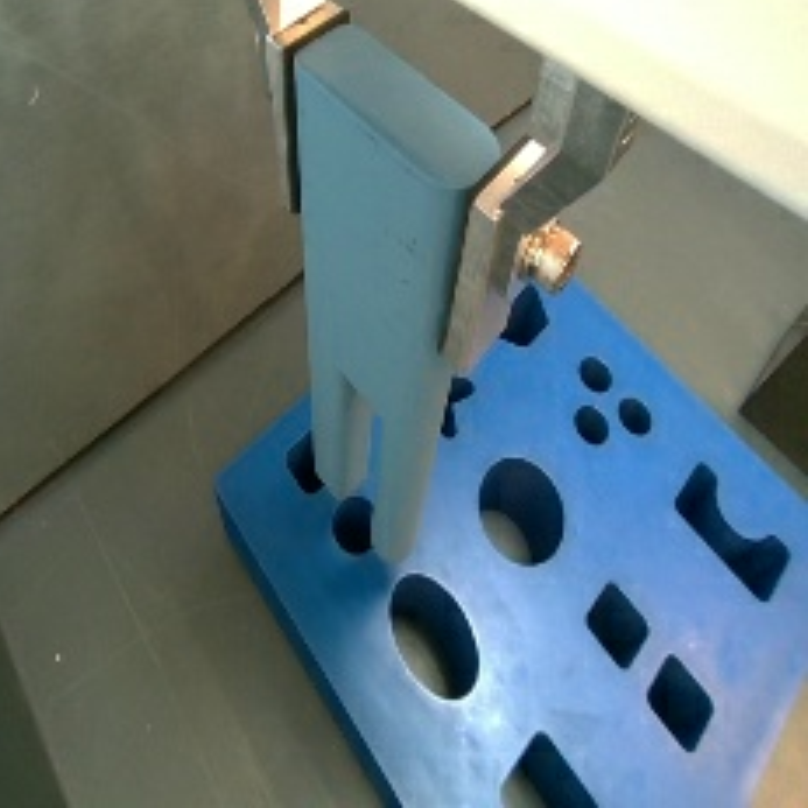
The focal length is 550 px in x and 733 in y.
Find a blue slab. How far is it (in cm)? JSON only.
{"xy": [655, 648], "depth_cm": 25.1}
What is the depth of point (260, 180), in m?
0.370
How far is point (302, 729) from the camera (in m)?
0.272
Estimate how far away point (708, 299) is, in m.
0.414
